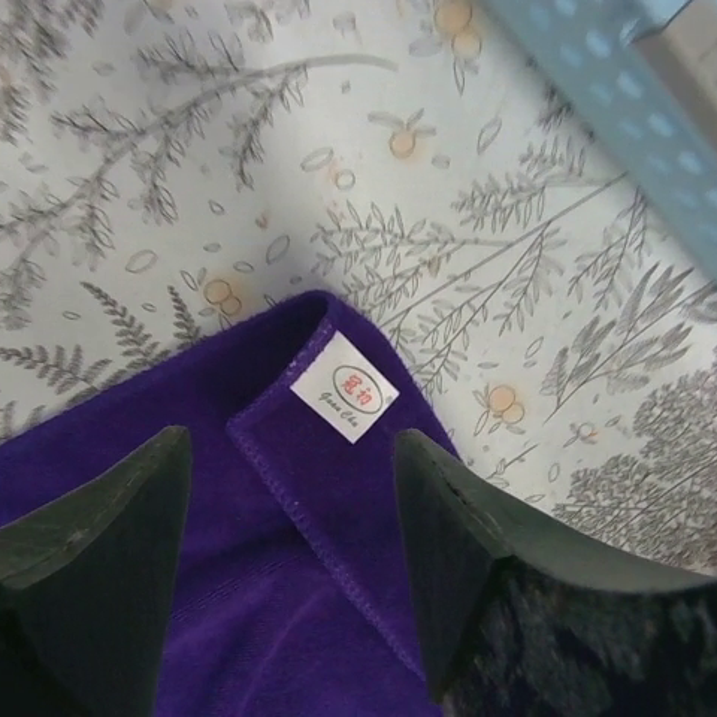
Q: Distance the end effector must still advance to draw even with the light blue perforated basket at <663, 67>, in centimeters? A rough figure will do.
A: 6 cm
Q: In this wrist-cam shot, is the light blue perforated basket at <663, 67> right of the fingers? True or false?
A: true
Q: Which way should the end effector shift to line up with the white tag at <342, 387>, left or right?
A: right
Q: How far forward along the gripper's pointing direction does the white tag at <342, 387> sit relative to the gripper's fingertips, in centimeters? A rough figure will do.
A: 5 cm
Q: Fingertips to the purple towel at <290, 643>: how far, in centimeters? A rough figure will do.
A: 13 cm
